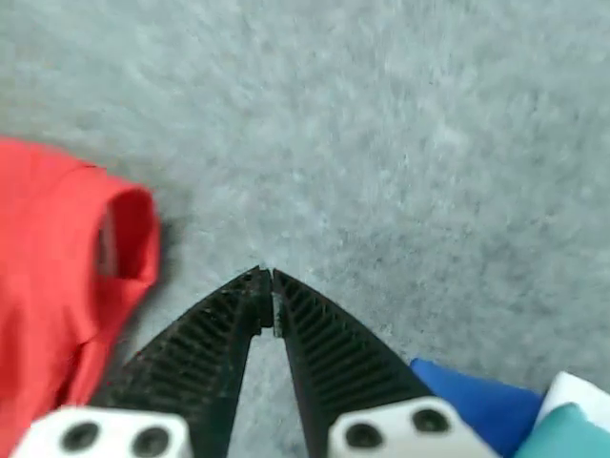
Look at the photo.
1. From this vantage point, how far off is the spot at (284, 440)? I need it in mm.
The spot at (284, 440) sits about 177 mm away.
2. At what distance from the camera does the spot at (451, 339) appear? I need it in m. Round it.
Roughly 0.19 m.
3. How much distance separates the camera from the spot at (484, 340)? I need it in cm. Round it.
19 cm.
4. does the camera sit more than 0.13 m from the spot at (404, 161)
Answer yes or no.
yes
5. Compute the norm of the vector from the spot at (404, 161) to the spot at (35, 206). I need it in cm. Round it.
Close to 15 cm.
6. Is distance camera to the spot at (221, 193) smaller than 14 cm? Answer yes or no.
no
